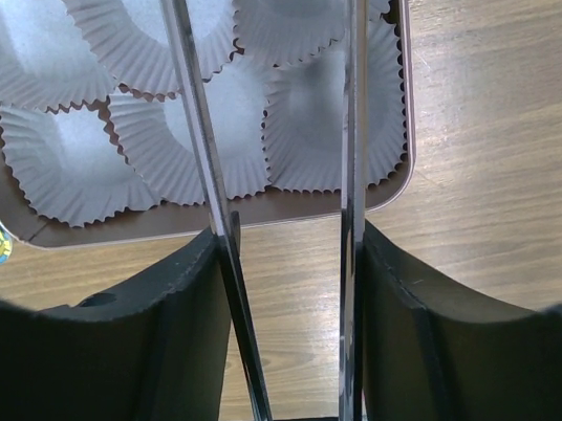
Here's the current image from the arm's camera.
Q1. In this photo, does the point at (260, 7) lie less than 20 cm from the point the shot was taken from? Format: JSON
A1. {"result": true}

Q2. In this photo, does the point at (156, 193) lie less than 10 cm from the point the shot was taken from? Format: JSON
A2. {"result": false}

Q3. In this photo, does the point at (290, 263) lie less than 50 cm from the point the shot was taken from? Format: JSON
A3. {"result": true}

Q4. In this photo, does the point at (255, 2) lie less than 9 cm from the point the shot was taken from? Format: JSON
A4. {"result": false}

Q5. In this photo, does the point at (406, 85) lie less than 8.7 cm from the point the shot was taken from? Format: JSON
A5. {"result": false}

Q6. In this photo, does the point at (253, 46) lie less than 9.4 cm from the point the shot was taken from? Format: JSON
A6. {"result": false}

